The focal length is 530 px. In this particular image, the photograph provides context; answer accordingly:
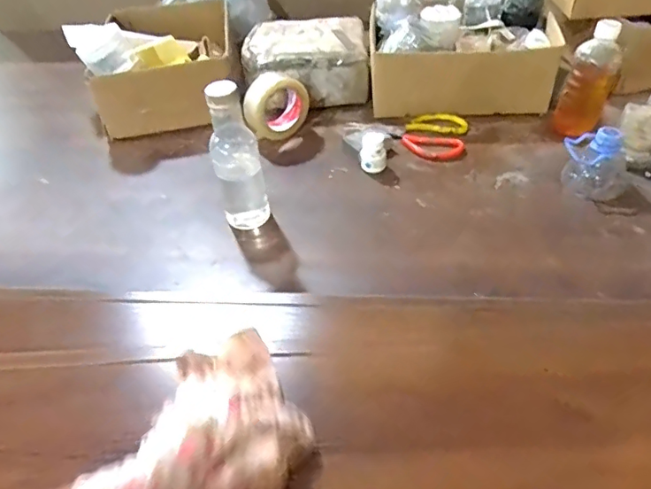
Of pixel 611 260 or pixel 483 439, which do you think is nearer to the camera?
pixel 483 439

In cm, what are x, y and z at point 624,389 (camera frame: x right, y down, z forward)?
(26.1, 12.7, 46.2)

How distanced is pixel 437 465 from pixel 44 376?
0.379 meters

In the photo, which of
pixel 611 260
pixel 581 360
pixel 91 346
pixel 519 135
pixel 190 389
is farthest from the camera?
pixel 519 135

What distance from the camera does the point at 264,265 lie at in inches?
28.33

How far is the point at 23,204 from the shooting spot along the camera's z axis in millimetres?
874

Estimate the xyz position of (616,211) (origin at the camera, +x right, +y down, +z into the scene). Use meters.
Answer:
(0.402, -0.046, 0.730)

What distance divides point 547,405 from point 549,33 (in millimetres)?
690

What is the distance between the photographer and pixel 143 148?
0.929 m

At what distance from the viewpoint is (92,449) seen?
0.460 metres

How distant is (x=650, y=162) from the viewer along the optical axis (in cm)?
77.8

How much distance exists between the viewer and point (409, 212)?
77.0cm

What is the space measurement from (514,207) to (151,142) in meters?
0.625

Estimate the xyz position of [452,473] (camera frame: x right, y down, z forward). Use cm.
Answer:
(10.4, 18.8, 43.4)

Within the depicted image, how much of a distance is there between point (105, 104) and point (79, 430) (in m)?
0.610

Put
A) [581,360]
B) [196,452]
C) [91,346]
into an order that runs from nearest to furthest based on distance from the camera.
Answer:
[196,452], [581,360], [91,346]

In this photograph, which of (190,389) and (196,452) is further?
(190,389)

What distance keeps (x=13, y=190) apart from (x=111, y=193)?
171 mm

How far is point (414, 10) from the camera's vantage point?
3.132 feet

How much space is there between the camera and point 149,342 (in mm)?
542

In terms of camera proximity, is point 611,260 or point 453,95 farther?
point 453,95

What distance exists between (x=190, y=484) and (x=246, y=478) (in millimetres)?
40

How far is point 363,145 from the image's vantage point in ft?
2.637
